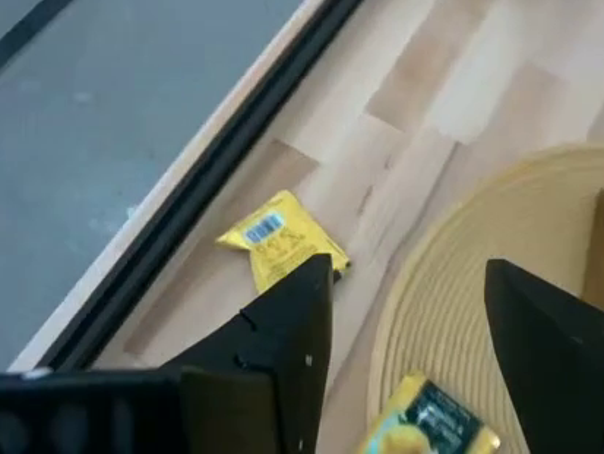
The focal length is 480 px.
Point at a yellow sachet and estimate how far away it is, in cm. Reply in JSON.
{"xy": [278, 237], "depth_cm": 31.6}
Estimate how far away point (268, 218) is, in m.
0.320
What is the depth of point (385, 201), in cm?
33.7
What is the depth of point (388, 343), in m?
0.300
